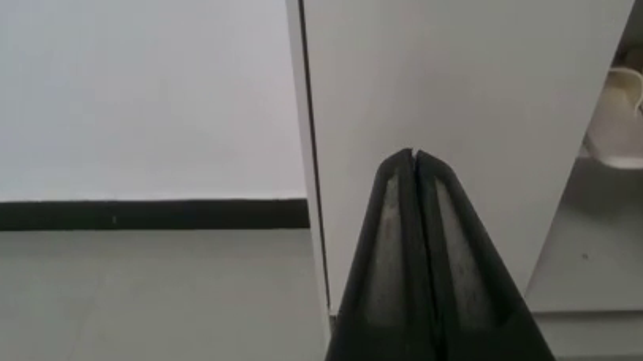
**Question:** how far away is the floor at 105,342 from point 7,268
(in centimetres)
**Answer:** Estimated: 23.8 centimeters.

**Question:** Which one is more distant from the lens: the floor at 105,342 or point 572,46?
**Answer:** I think the floor at 105,342.

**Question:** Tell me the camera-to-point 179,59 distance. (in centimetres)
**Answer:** It's roughly 69.7 centimeters from the lens.

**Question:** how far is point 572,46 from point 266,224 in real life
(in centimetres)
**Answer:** Around 61.1 centimeters.

